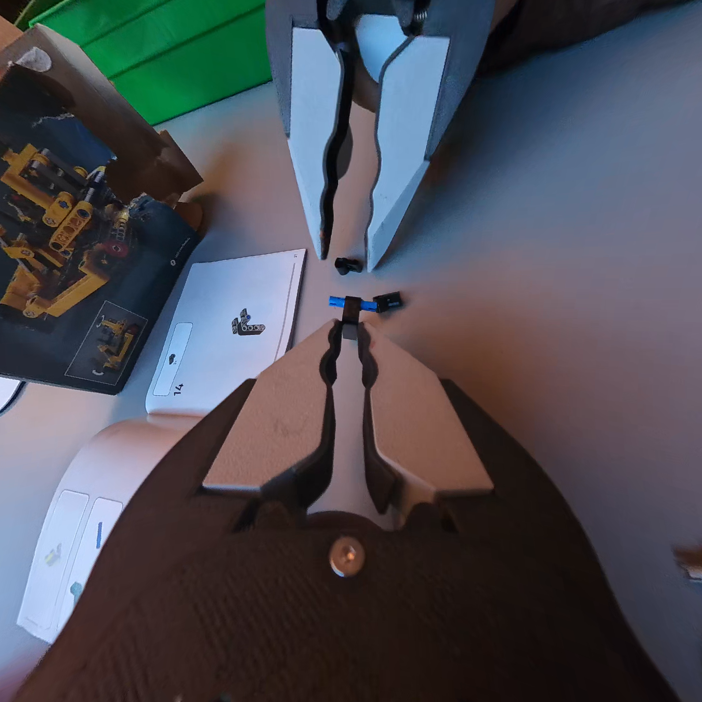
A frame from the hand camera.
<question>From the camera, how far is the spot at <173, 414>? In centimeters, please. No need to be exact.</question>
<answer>I'd estimate 19 centimeters.</answer>
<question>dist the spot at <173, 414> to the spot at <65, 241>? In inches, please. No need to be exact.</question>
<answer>approx 5 inches</answer>
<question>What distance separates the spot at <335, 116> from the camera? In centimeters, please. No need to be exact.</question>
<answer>Its depth is about 14 centimeters.</answer>
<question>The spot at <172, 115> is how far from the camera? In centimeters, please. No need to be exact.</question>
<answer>The depth is 33 centimeters.</answer>
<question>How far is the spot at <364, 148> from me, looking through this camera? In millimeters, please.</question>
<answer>It's roughly 226 millimeters from the lens.</answer>
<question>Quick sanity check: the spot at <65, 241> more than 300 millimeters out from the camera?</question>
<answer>no</answer>
